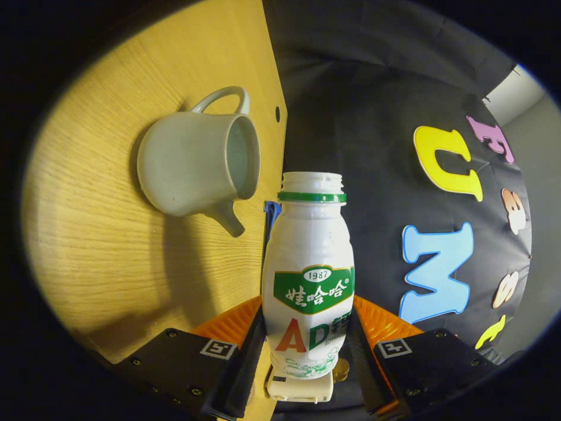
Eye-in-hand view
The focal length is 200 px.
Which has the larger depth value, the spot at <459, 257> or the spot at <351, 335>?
The spot at <459, 257> is farther.
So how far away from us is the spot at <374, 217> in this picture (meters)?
Approximately 0.444 metres.
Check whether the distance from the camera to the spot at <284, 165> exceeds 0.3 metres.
yes
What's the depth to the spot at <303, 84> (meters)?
It's about 0.589 metres away.
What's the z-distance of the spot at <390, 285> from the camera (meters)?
It's roughly 0.395 metres from the lens.
